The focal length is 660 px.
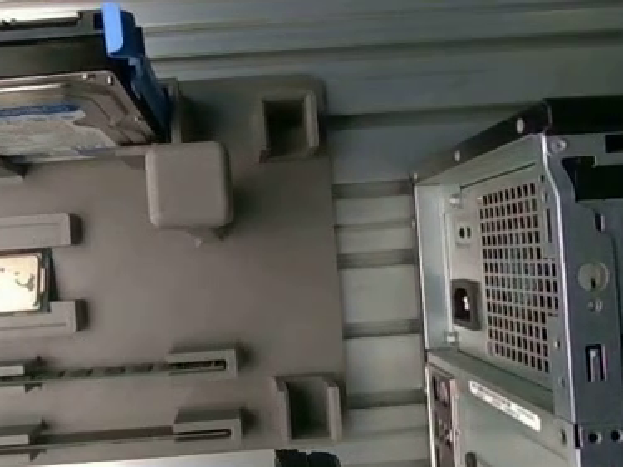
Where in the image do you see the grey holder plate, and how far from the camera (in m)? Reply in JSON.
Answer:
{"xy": [228, 306], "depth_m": 0.363}

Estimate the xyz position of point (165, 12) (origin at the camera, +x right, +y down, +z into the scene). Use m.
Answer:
(-0.084, -0.127, 0.372)

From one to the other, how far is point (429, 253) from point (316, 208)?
0.07 metres

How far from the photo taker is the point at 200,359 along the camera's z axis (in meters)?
0.34

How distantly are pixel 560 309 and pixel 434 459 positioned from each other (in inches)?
7.17

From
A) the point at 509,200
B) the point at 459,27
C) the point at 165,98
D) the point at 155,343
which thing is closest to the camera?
the point at 509,200

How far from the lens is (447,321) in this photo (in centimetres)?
36.7

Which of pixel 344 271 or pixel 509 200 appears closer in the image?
pixel 509 200

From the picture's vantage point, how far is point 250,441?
362 mm

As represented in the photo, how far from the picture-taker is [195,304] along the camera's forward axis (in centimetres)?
36.1

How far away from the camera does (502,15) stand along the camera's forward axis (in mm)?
391

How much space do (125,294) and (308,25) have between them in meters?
0.18

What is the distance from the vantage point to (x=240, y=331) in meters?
0.36

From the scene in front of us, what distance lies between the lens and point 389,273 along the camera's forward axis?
37.9cm

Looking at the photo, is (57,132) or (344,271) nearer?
(57,132)

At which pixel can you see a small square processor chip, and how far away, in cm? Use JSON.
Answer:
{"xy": [14, 288], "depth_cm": 34.1}

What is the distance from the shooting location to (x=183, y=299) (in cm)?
36.0

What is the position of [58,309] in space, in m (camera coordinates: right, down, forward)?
(-0.136, 0.041, 0.343)

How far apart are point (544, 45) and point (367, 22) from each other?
10.4 cm

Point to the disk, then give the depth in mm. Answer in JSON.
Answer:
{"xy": [19, 115], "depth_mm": 252}
